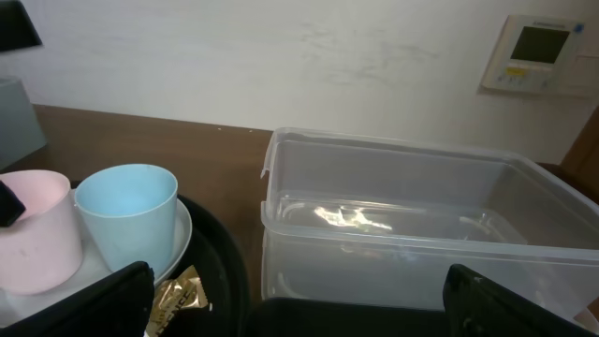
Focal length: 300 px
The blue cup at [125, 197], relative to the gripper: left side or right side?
left
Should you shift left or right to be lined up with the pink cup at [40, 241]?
left
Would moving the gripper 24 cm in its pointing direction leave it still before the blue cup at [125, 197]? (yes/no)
no
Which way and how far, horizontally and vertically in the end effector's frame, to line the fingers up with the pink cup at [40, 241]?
19.5 cm to the left / 7.5 cm down
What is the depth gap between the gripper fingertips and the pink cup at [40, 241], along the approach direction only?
about 11.1 cm
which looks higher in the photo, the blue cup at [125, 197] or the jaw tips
the blue cup at [125, 197]
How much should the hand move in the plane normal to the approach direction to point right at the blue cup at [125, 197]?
16.5 cm to the left / 7.5 cm down
